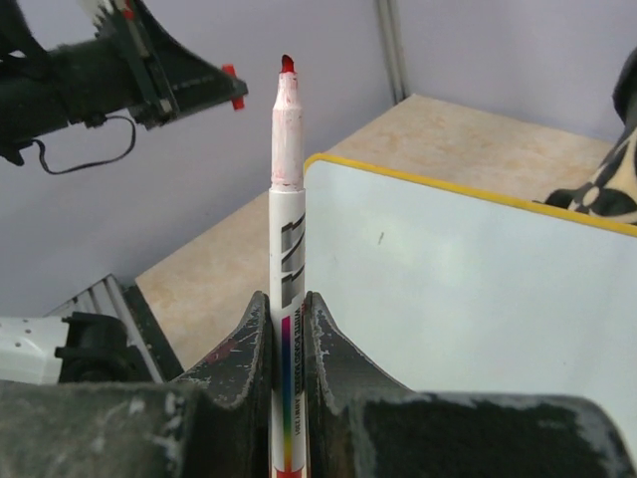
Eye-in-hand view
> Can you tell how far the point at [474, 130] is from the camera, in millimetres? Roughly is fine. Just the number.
799
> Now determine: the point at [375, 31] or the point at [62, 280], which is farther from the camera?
point at [375, 31]
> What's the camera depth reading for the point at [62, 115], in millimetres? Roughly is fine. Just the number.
320
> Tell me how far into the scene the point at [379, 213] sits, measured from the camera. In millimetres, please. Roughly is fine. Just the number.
359
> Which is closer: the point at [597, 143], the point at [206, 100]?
point at [206, 100]
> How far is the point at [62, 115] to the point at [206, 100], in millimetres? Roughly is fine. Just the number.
114
